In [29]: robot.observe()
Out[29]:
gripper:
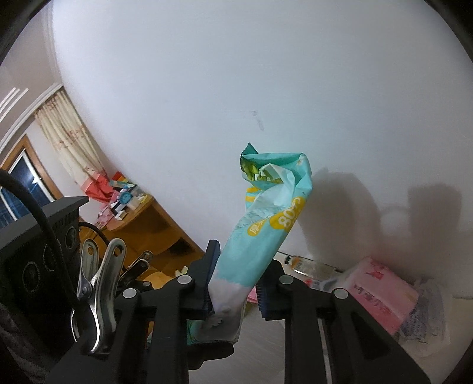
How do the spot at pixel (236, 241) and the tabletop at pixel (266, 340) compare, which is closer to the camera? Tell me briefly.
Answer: It's the spot at pixel (236, 241).
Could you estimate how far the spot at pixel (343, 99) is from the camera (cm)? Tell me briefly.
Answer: 11.4 centimeters or so.
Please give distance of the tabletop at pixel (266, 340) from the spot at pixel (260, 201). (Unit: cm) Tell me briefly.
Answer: roughly 31.7 centimeters
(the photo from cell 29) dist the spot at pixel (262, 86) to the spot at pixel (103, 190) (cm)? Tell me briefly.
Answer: ~192.1 centimeters
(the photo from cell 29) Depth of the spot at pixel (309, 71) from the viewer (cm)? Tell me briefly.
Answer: 11.3 centimeters from the camera.
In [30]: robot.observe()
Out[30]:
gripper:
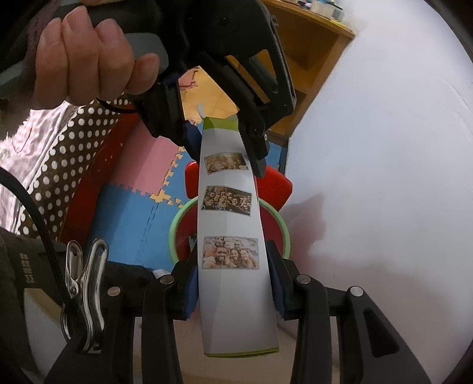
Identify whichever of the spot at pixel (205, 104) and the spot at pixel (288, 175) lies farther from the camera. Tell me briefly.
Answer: The spot at pixel (205, 104) is further.
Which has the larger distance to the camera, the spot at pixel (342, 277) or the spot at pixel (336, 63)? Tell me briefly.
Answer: The spot at pixel (336, 63).
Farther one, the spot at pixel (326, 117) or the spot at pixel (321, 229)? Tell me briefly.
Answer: The spot at pixel (326, 117) is further.
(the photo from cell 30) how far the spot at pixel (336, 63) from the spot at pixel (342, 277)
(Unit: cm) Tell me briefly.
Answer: I'd say 73.8 centimeters.
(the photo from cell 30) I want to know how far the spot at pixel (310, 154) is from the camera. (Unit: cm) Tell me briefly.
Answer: It's about 64.3 centimeters away.
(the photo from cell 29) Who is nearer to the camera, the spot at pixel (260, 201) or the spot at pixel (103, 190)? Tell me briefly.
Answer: The spot at pixel (260, 201) is in front.
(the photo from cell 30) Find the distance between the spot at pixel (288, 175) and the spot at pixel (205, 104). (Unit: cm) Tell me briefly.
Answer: The distance is about 79.8 centimeters.
